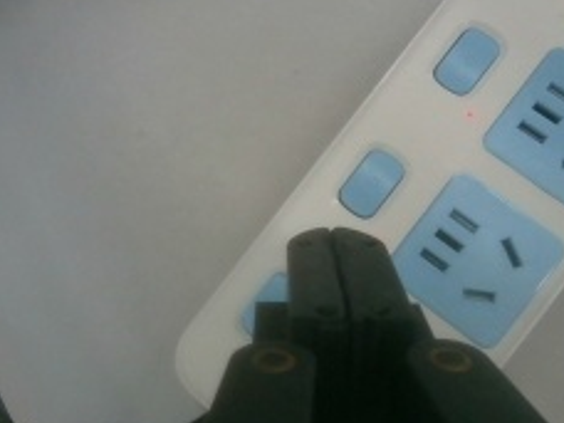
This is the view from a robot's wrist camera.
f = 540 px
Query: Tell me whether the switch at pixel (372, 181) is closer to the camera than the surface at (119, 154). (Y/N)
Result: Y
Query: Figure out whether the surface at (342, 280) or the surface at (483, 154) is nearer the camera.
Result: The surface at (342, 280)
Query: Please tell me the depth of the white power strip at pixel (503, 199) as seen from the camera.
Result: 0.138 m
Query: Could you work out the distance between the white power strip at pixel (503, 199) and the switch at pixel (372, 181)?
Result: 0.034 m
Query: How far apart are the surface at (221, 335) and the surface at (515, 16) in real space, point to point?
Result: 0.116 m
